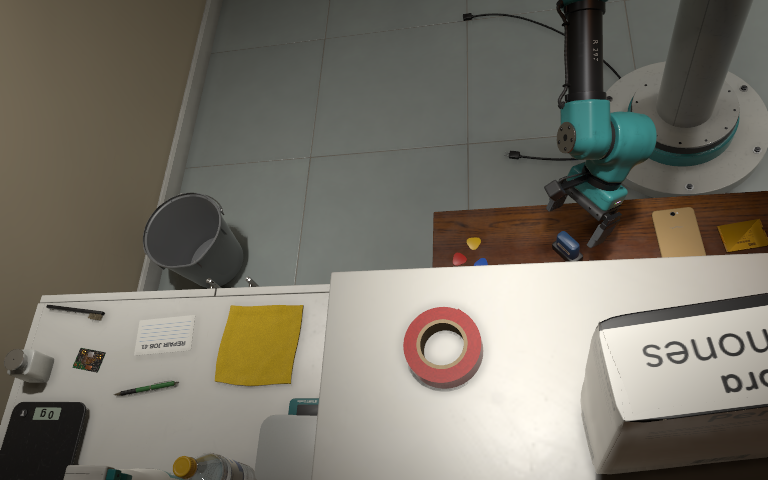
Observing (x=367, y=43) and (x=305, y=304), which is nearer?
(x=305, y=304)

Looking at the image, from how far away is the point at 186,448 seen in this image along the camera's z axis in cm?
120.3

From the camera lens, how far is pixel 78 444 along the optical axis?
1256mm

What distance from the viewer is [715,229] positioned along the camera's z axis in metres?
1.216

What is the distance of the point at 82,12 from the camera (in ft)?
6.700

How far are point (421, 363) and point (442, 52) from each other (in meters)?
2.223

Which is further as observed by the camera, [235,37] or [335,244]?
[235,37]

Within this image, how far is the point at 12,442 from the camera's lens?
1.270 metres

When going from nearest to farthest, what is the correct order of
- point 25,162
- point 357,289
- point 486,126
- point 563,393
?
point 563,393, point 357,289, point 25,162, point 486,126

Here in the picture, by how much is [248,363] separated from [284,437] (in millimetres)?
239

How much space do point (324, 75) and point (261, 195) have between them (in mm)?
589

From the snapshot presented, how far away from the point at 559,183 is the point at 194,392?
31.11 inches

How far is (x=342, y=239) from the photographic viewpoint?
7.443 feet

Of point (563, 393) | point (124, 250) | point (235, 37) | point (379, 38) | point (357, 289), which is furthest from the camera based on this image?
point (235, 37)

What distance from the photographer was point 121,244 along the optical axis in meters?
2.174

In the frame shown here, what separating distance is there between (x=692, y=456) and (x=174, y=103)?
247.9 centimetres

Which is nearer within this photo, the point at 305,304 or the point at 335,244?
the point at 305,304

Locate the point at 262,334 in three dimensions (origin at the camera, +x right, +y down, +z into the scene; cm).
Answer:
(-24.0, 18.7, 127.0)

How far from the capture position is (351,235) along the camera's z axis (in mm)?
2268

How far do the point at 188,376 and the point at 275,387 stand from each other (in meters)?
0.188

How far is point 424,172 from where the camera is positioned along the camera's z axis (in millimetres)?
2317

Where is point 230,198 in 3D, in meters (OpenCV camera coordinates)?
(-0.589, -0.159, 2.462)

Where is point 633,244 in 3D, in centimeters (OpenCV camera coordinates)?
(48.2, 0.9, 123.9)
